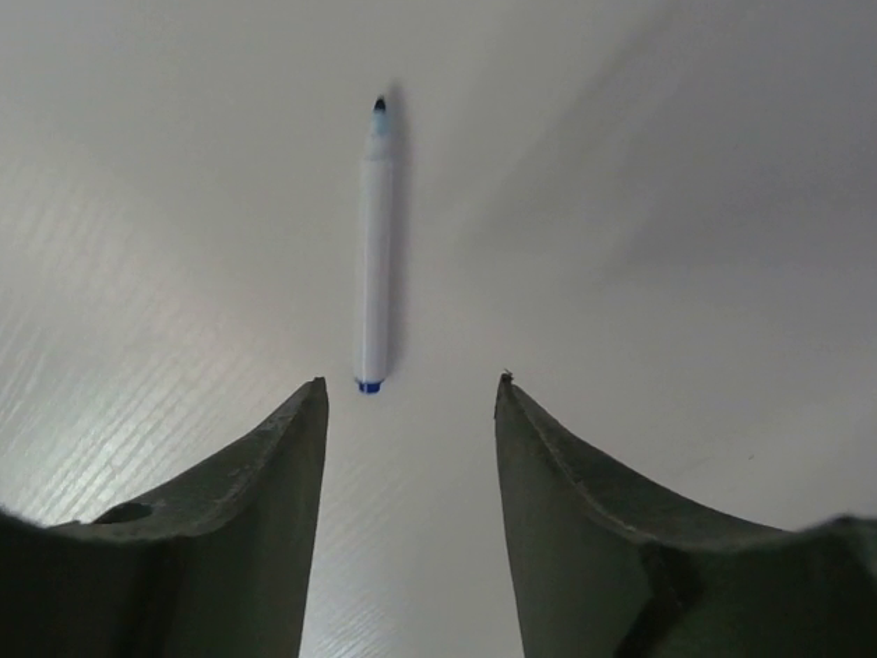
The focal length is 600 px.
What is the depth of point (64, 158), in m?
0.18
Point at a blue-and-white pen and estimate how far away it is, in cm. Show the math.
Position in the image: (377, 155)
Edge pixels: (369, 393), (379, 98)
Size in the image = √((379 - 369)² + (393 - 98)²) = 295 px
Real size ≈ 8.9 cm
Distance = focal length · real size / size in the image = 600 · 8.9 / 295 = 18.1 cm
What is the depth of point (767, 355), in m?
0.17
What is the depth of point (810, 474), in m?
0.19
